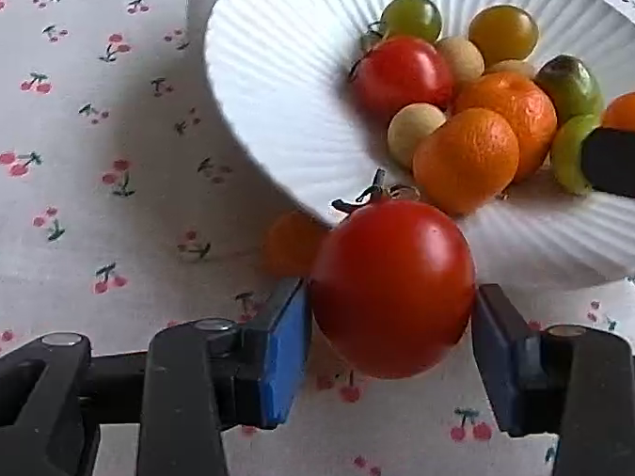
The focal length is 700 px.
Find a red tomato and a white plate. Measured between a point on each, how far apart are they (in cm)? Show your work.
Red tomato: pixel (393, 288), depth ~ 14.0 cm
White plate: pixel (280, 57), depth ~ 27.8 cm
Difference in the image plane ~ 7.6 cm
Depth difference = 27.8 - 14.0 = 13.8 cm
Distance = sqrt(difference in the image plane**2 + depth difference**2) = sqrt(7.6**2 + 13.8**2) = 15.8 cm
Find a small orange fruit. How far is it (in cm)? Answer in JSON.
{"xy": [290, 243], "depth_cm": 22.5}
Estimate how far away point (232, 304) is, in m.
0.226
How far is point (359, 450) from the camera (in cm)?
19.9
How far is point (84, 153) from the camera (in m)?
0.256
